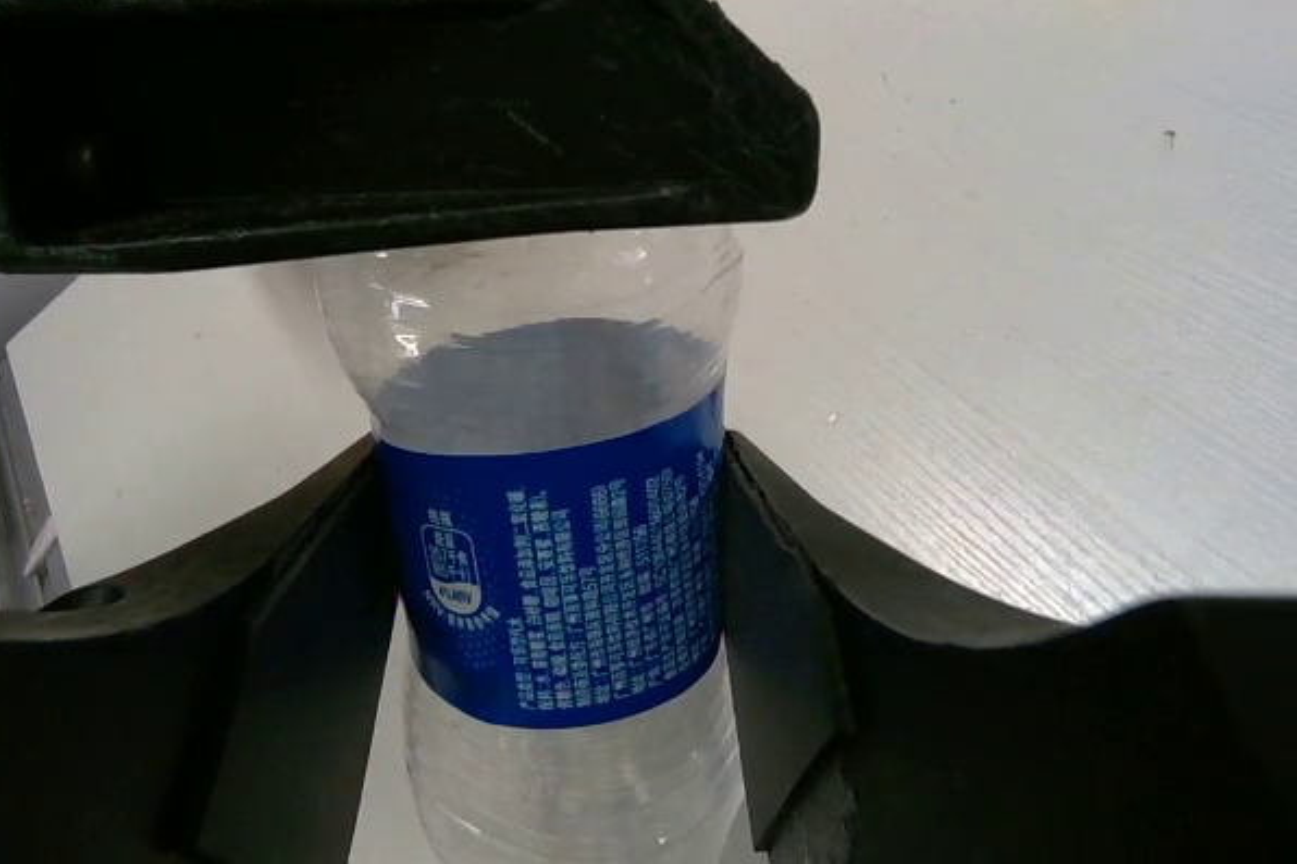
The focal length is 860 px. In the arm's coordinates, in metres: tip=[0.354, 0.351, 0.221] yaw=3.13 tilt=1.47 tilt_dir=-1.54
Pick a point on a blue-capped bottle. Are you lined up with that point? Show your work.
Blue-capped bottle: pixel (560, 569)
Going straight down, the gripper lands at: (565, 449)
Gap right in the image ≈ 0.007 m
Gap up in the image ≈ -0.027 m
Image right, in the arm's axes = (cos(yaw), sin(yaw)) = (cos(3.13), sin(3.13)) = (-1.000, 0.012)
Image up, in the arm's axes = (-sin(yaw), cos(yaw)) = (-0.012, -1.000)
Move = gap right × image right + gap up × image up = 0.007 × (-1.000, 0.012) + (-0.027) × (-0.012, -1.000) = (-0.007, 0.027) m
Target = tip + move = (0.354, 0.351) + (-0.007, 0.027) = (0.347, 0.378) m
Distance to move = √((-0.007)² + 0.027²) = 0.028 m
Lined up (within 0.02 m)? 0.028 ≥ 0.02, so no
